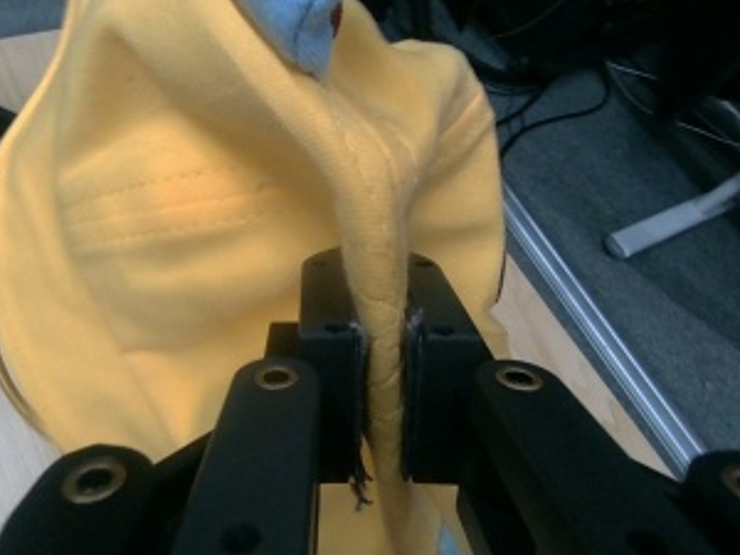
closer to camera (the spot at pixel (731, 492) vs the spot at pixel (356, 442))	The spot at pixel (731, 492)
closer to camera (the spot at pixel (117, 455) vs the spot at pixel (679, 257))	The spot at pixel (117, 455)
closer to camera (the spot at pixel (497, 1) vs the spot at pixel (432, 450))	The spot at pixel (432, 450)
the spot at pixel (541, 72) camera range	165.7 centimeters
Euclidean the spot at pixel (731, 492)–the spot at pixel (497, 1)	166.2 centimeters
